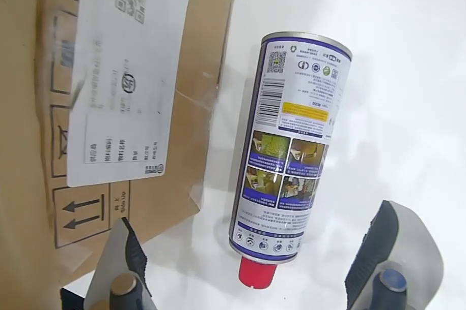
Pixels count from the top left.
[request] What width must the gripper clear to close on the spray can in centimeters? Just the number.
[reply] 6.0
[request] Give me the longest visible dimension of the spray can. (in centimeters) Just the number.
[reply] 20.1
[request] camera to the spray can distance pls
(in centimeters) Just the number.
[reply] 16.7
